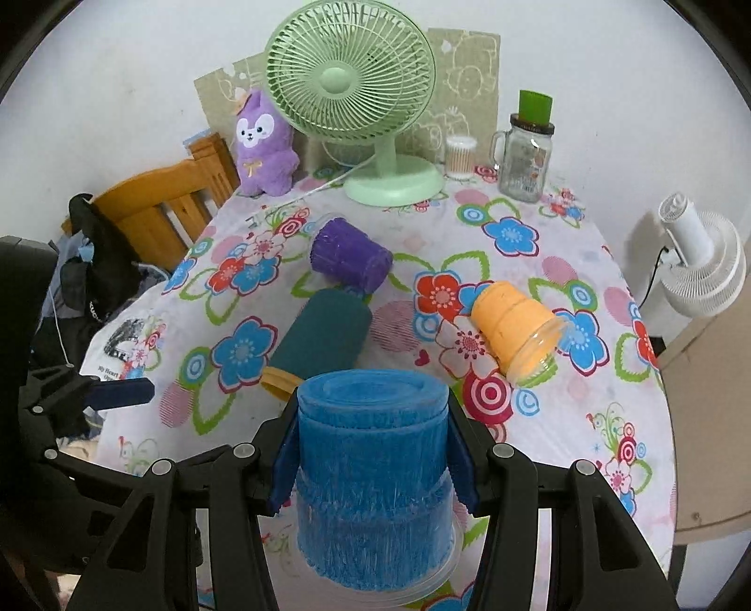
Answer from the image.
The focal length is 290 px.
Moving the orange cup at pixel (522, 332) away from the photo's centre by pulling: which side is the puller on, left or right?
Answer:
Right
If a tool must reach the green fan at pixel (361, 81) from the side not facing the orange cup at pixel (522, 332), is that left or right, from the camera's view?
Answer:
Left
